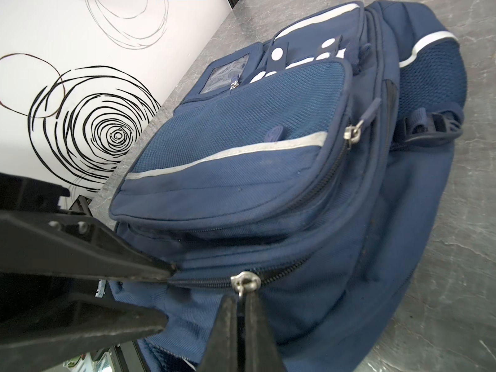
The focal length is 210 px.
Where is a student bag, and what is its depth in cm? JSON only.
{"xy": [239, 180], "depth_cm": 12.7}
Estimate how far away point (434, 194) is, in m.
0.151
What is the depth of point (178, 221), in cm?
12.6
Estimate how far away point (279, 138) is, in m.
0.130
